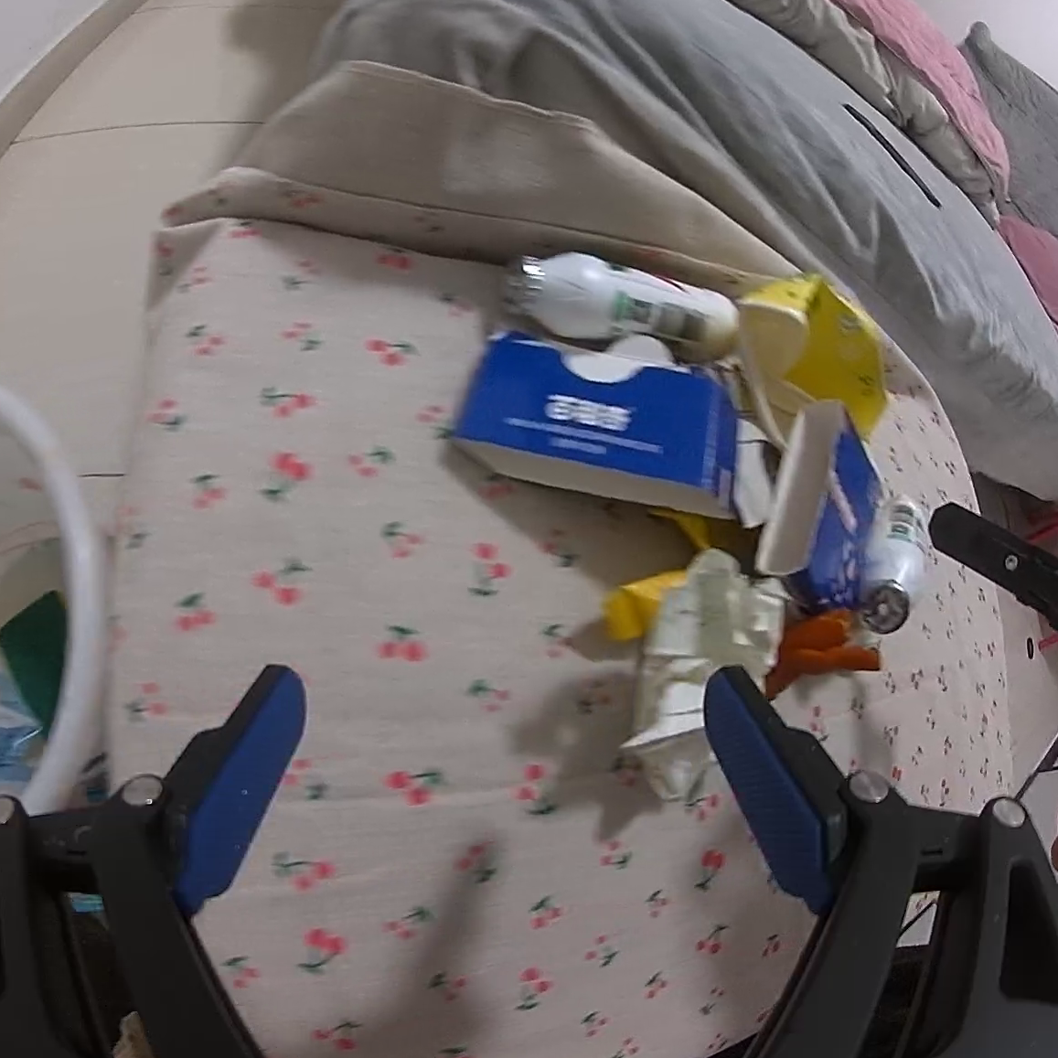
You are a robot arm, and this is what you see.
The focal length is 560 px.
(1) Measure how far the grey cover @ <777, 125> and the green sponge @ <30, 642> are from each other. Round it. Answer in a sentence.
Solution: The segment joining the grey cover @ <777, 125> and the green sponge @ <30, 642> has a length of 50 centimeters.
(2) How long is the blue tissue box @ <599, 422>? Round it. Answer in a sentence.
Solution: Based on the photo, the length of the blue tissue box @ <599, 422> is estimated at 10 centimeters.
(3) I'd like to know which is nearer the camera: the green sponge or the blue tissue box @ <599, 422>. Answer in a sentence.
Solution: Depth-wise, of the green sponge and the blue tissue box @ <599, 422>, the nearer is the blue tissue box.
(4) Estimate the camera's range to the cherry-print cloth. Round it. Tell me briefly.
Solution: The camera depth at the cherry-print cloth is 15 centimeters.
